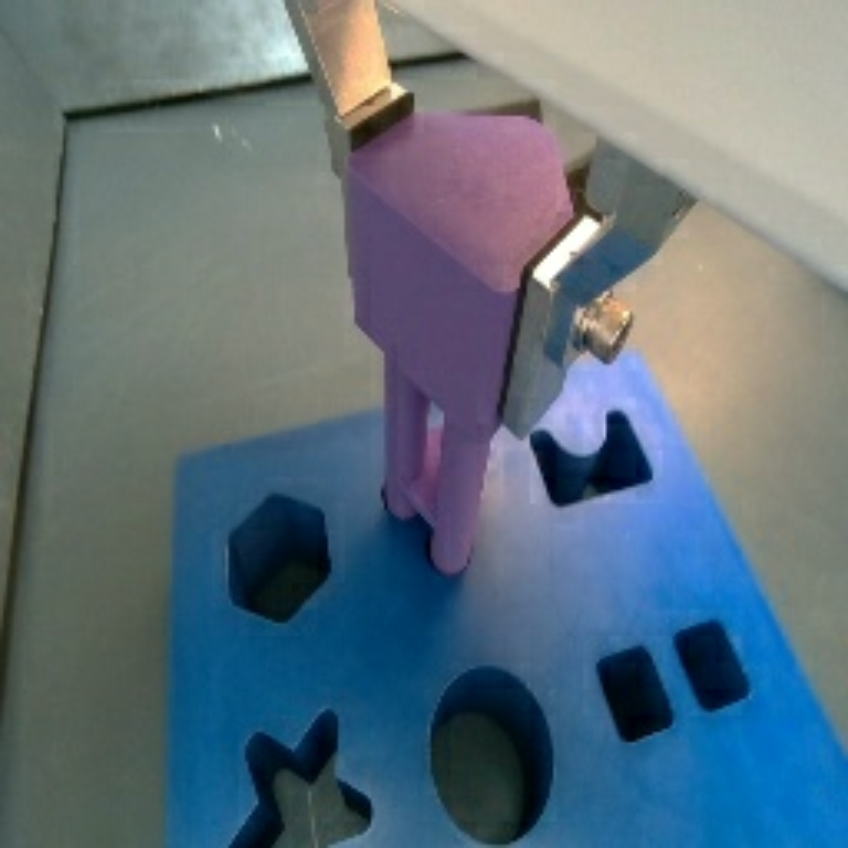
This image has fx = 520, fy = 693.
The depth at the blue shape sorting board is 19 cm.
